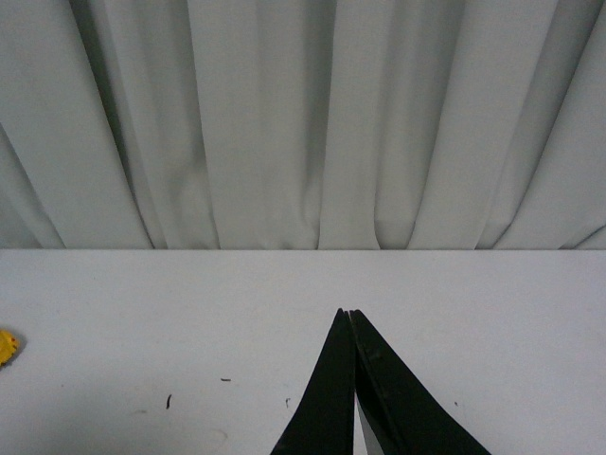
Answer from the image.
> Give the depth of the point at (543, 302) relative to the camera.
roughly 46.1cm
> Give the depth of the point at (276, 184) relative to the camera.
roughly 47.9cm
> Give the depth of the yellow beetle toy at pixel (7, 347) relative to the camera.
roughly 38.5cm
